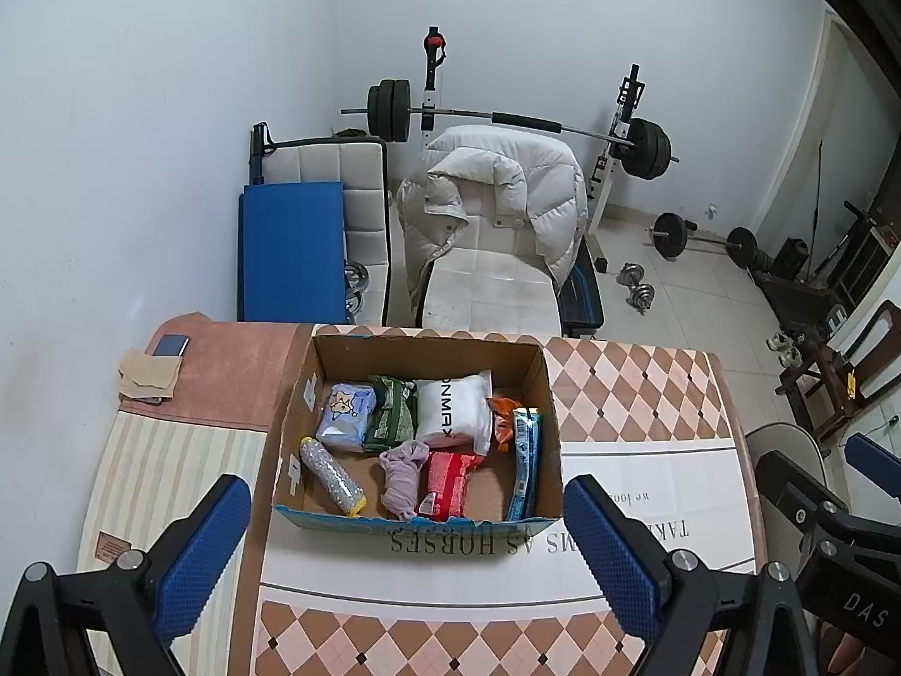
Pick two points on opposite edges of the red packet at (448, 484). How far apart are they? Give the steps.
Actual span ≈ 5.6 cm
Edges: (427, 477), (467, 490)
Span in the image = √((467 − 427)² + (490 − 477)²) = 42 px
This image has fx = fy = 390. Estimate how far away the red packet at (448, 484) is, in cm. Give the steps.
Distance from the camera = focal length × actual span / span in the image = 390 × 5.6 / 42 = 52.0 cm
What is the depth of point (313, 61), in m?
1.229
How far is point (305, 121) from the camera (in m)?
1.293
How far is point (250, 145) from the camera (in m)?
0.942
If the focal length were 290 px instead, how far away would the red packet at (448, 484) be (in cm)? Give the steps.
Distance from the camera = focal length × actual span / span in the image = 290 × 5.6 / 42 = 38.7 cm
